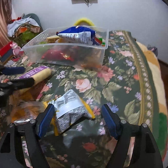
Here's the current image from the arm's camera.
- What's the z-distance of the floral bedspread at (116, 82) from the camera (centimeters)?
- Approx. 16.8 centimeters.
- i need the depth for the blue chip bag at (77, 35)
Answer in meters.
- Approx. 0.140 meters.
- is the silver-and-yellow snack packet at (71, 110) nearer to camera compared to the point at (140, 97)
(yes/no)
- Yes.
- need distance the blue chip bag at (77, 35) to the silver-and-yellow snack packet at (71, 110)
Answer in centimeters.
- Approx. 14.0 centimeters.
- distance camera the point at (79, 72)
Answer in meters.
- Approx. 0.192 meters.
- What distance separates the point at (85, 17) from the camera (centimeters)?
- Approx. 98.9 centimeters.
